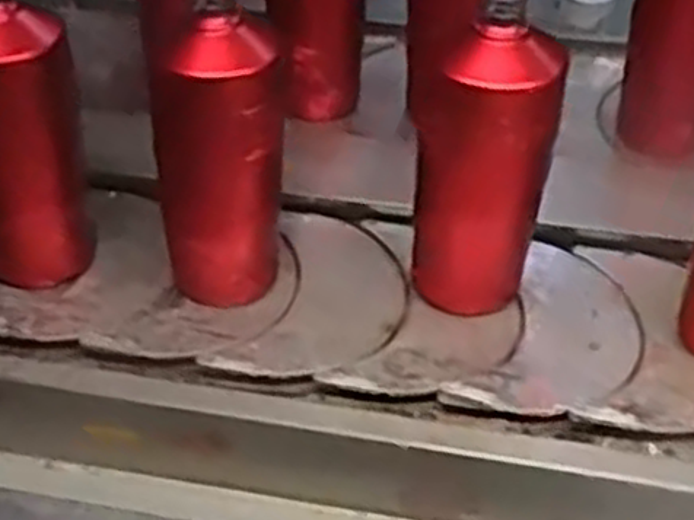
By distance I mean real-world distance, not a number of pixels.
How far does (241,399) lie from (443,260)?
165 millimetres

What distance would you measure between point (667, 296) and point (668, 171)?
169 mm

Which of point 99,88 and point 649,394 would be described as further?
point 99,88

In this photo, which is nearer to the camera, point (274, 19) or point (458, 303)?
point (458, 303)

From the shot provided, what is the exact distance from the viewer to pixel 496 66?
616mm

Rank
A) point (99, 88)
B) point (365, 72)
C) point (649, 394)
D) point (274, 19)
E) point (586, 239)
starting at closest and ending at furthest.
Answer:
point (649, 394), point (586, 239), point (274, 19), point (365, 72), point (99, 88)

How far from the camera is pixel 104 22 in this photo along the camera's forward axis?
1.13m

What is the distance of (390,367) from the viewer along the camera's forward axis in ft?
2.19

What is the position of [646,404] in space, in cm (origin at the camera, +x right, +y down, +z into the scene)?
(18.1, 8.8, 64.7)

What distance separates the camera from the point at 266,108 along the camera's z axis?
64.8cm

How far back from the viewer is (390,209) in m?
0.83

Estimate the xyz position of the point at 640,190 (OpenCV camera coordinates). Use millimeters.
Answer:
(239, -57, 883)

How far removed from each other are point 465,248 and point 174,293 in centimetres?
20.6

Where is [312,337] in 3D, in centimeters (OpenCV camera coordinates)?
(-2.4, 5.3, 71.6)

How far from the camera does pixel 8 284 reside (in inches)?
28.53

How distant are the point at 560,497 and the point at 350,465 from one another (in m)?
0.12

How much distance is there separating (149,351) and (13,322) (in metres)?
0.10

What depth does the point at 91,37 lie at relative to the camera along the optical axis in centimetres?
112.7

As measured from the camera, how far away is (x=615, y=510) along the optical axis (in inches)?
24.13

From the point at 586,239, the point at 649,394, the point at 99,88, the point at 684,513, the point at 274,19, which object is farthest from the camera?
the point at 99,88

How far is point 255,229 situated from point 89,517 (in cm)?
21.7

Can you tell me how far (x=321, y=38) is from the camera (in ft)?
2.92

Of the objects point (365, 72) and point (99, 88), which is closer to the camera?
point (365, 72)
